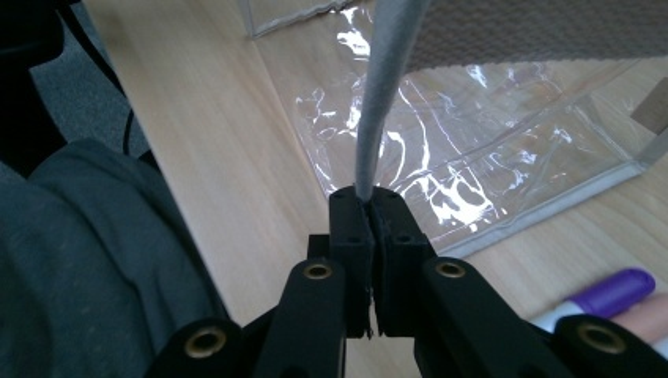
- Distance from camera to pixel [448, 276]: does it exceed 41 mm?
- Yep
- Estimate the true distance between pixel [593, 295] and pixel [508, 266]. Measure in mm.
- 42 mm
- Looking at this photo, what's the depth of pixel [500, 273] (mm)?
- 198 mm
- Pixel [593, 295] is how far from the camera (mm)?
- 179 mm
- What is the depth value of pixel [104, 295] (mm)?
- 195 mm
- Estimate the camera's range to pixel [630, 359]. Measure in mm.
- 50 mm
- How far is pixel [508, 266] from me, looking through this camera (mm)?
- 199 mm
